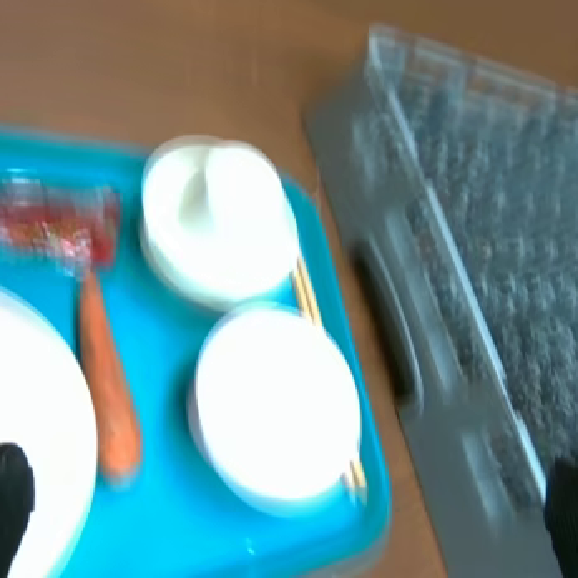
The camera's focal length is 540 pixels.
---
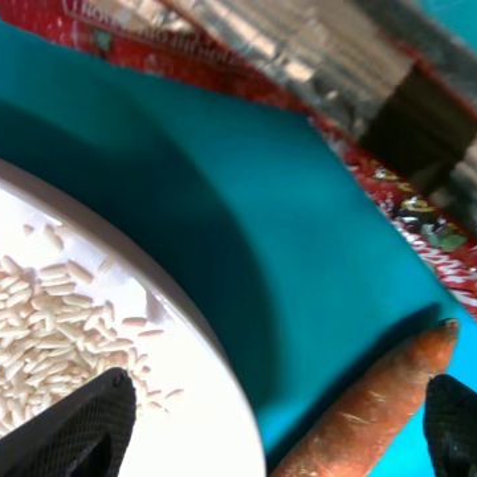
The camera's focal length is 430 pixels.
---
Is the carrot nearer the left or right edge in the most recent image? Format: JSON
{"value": "right"}
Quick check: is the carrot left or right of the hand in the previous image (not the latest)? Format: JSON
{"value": "left"}
